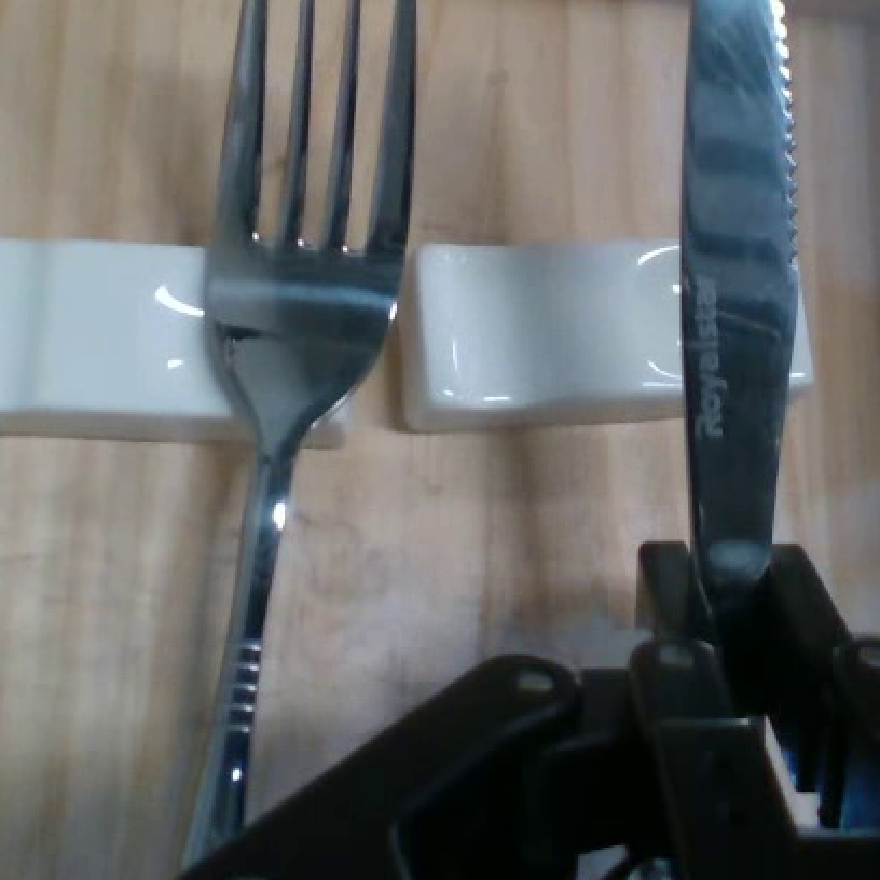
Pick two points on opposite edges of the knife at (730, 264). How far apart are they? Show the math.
True size ≈ 1.4 cm
Edges: (682, 264), (794, 264)
Size in the image = 794 - 682 = 112 px
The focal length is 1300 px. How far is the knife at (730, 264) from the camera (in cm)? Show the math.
Distance from the camera = focal length * true size / size in the image = 1300 * 1.4 / 112 = 16.2 cm
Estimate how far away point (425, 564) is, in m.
0.233
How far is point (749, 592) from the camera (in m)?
0.171
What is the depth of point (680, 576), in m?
0.173
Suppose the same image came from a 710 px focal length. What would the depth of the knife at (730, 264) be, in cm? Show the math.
Distance from the camera = focal length * true size / size in the image = 710 * 1.4 / 112 = 8.9 cm
